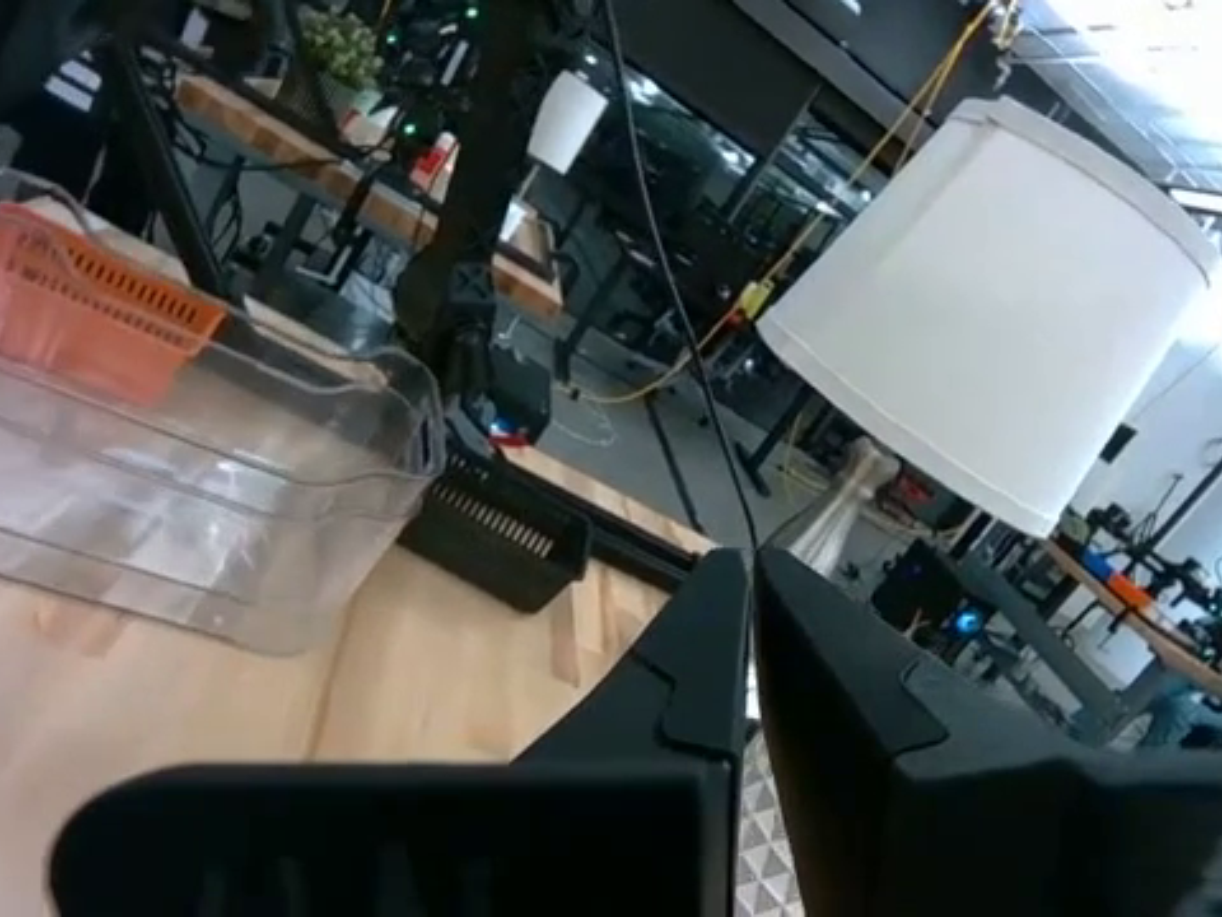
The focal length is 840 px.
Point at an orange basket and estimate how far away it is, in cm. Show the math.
Position in the image: (49, 301)
Edge pixels: (42, 371), (102, 250)
Size in the image = sqrt((102 - 42)**2 + (371 - 250)**2) = 135 px
True size ~ 8.9 cm
Distance = focal length * true size / size in the image = 840 * 8.9 / 135 = 55.4 cm
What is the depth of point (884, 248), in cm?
52.5
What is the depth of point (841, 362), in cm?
51.8
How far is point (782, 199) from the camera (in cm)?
496.2
